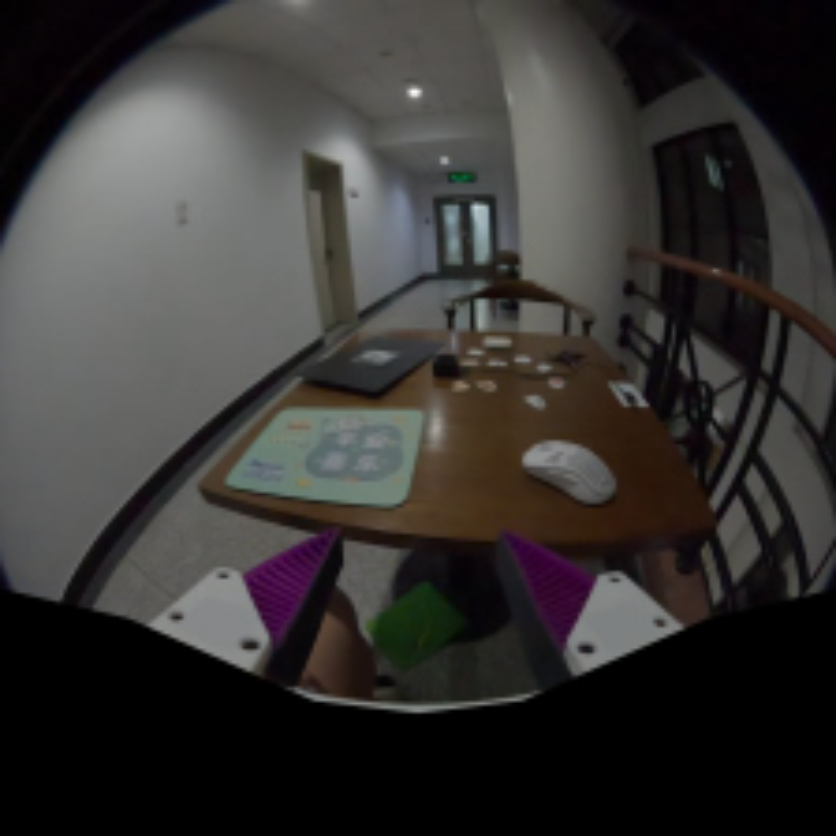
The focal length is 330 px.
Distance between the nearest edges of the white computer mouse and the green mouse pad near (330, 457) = 14 cm
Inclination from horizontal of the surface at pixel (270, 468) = 1 deg
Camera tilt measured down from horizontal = 31 deg
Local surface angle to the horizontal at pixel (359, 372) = 2 deg
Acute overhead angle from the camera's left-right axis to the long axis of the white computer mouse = 45 deg
